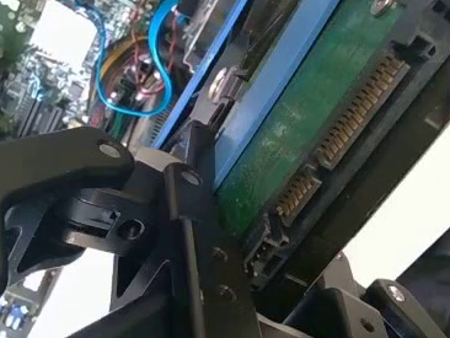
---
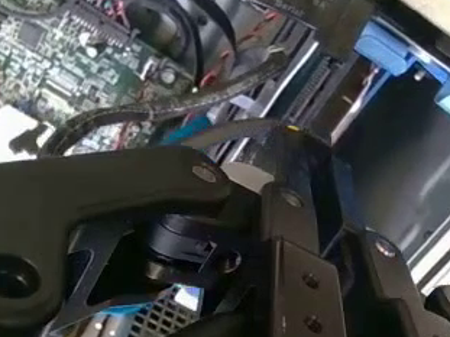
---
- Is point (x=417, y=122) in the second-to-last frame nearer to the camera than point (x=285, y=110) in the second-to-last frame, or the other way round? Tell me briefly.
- Looks like point (x=417, y=122) in the second-to-last frame.
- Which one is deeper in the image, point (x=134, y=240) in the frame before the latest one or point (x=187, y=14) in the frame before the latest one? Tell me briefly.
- It would be point (x=187, y=14) in the frame before the latest one.
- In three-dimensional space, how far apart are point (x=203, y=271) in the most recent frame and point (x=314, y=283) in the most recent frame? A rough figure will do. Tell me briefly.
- Straight line: 0.03 meters.
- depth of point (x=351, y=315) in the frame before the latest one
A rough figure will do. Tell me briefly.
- It's about 0.10 meters away.
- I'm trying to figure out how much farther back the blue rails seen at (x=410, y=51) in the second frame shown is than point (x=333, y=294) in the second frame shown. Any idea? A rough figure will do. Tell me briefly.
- Roughly 0.08 meters.
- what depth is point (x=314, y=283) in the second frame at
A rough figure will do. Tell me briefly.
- It's about 0.09 meters away.
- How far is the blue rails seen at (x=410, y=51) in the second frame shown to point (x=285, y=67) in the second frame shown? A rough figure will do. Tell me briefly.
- About 0.04 meters.
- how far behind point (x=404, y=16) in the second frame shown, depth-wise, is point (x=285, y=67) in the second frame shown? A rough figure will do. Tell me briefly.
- My estimate is 0.03 meters.
